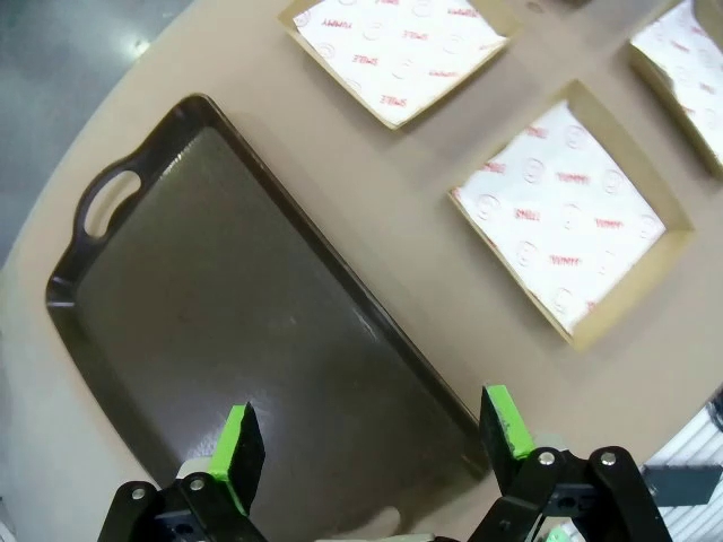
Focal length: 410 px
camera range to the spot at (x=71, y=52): 47.3 inches
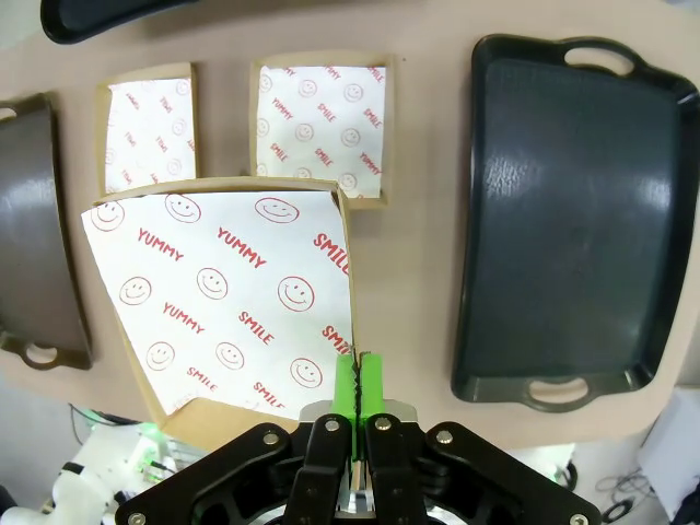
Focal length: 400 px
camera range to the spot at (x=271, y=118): 14.5 inches
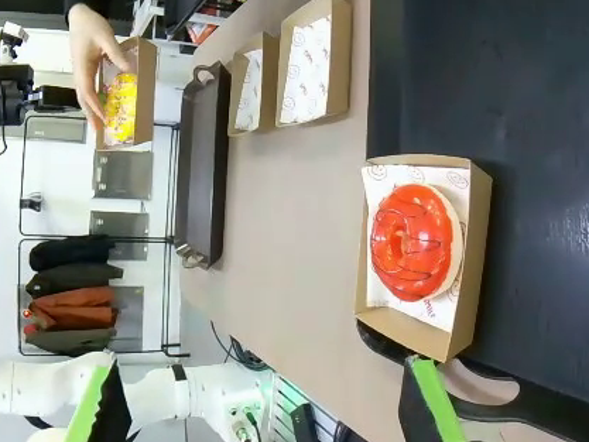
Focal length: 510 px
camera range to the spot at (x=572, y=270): 11.5 inches
